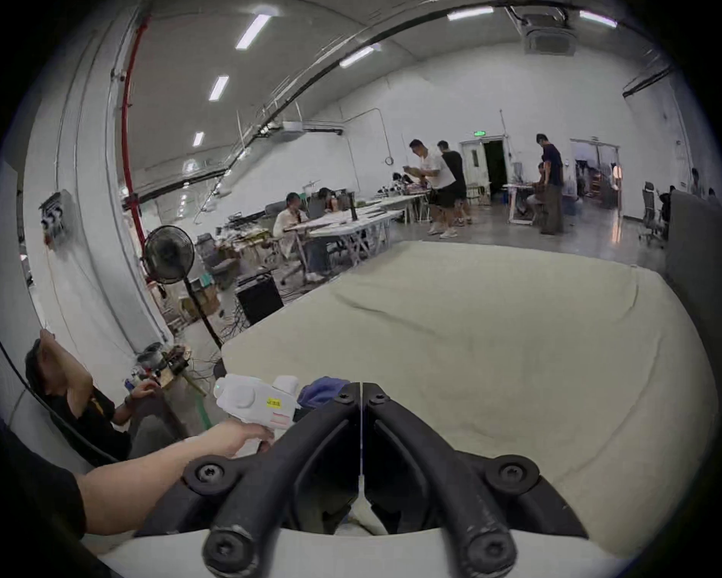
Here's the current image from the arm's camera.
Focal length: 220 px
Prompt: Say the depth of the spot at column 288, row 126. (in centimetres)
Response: Roughly 498.6 centimetres from the viewpoint.

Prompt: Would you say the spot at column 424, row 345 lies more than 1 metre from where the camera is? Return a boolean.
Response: false

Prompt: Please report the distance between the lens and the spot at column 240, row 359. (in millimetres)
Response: Around 709 millimetres.

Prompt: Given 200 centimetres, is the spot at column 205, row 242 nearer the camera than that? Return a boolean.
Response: false

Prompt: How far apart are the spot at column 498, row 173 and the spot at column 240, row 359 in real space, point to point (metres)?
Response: roughly 7.482 metres

